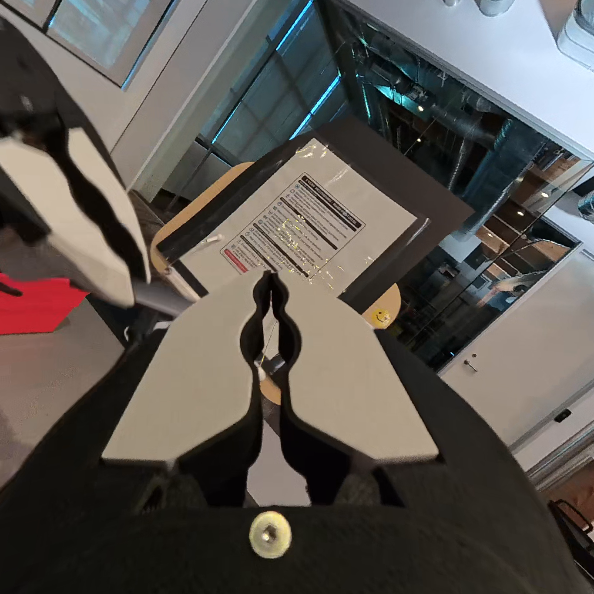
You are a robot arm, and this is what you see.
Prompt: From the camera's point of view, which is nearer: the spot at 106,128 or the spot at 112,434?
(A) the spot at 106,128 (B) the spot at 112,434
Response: (B) the spot at 112,434

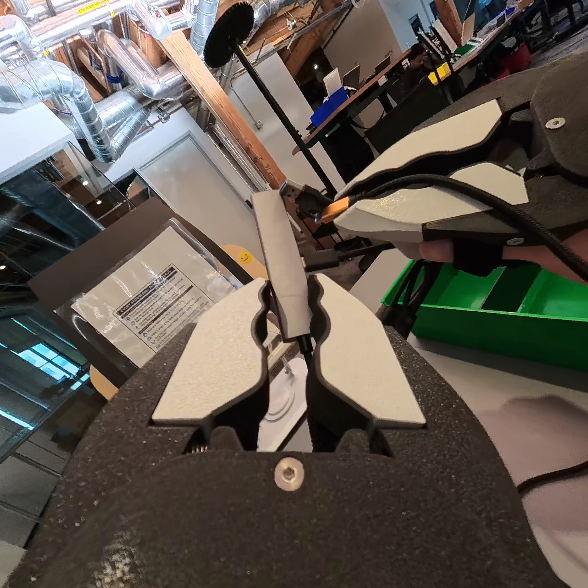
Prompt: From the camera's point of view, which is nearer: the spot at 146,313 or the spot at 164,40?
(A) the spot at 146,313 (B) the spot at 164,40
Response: (A) the spot at 146,313

